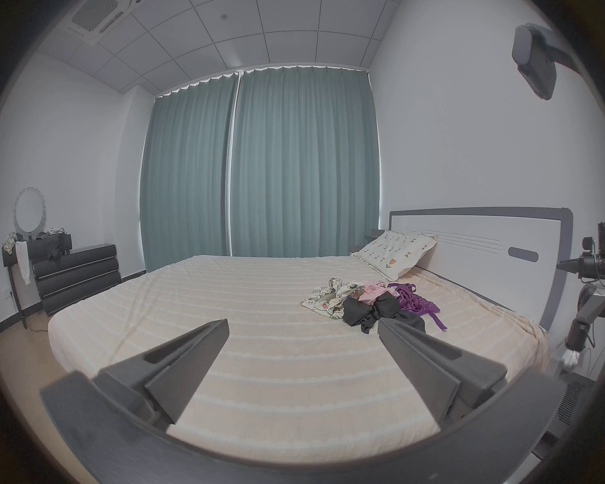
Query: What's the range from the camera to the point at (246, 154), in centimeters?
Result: About 174.4 centimeters.
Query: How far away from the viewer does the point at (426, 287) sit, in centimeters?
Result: About 76.8 centimeters.
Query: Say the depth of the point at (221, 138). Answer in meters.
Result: About 1.701 meters.
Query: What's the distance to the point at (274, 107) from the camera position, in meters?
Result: About 1.654 meters.
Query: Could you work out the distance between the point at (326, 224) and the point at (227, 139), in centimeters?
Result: About 159.6 centimeters.
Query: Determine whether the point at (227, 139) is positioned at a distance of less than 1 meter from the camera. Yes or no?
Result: No.
